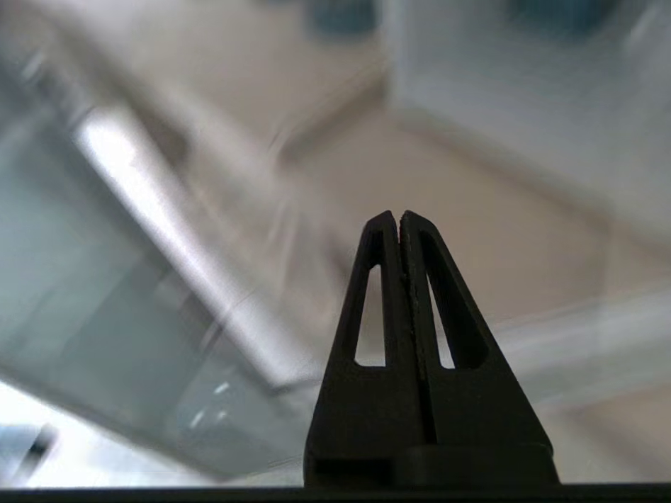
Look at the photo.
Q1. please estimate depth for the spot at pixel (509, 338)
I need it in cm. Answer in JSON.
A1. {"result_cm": 33}

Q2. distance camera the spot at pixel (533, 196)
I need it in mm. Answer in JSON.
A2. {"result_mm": 397}

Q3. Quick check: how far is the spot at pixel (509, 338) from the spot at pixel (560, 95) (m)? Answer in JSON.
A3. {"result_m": 0.22}

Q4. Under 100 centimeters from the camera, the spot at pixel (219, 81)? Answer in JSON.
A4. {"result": true}

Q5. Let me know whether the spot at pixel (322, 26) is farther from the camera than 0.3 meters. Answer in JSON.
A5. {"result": true}

